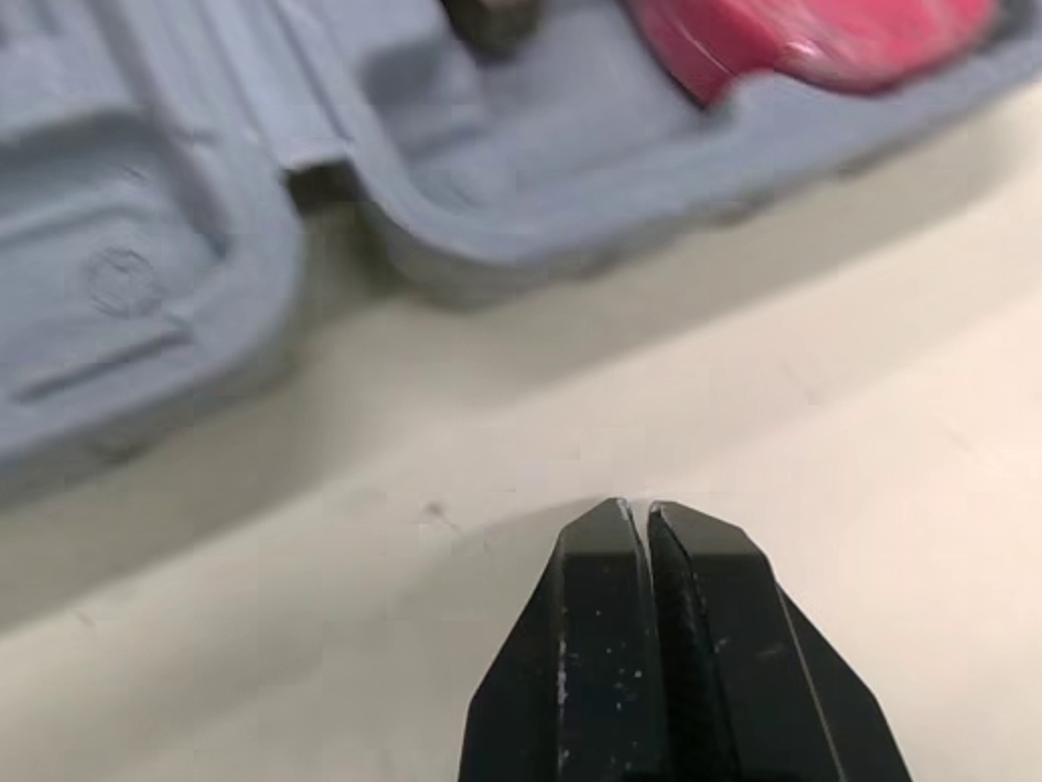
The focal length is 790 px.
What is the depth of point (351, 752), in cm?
9.3
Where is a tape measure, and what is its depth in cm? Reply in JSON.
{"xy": [801, 19], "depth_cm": 10.5}
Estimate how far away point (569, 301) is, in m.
0.112
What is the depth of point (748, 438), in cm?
11.5
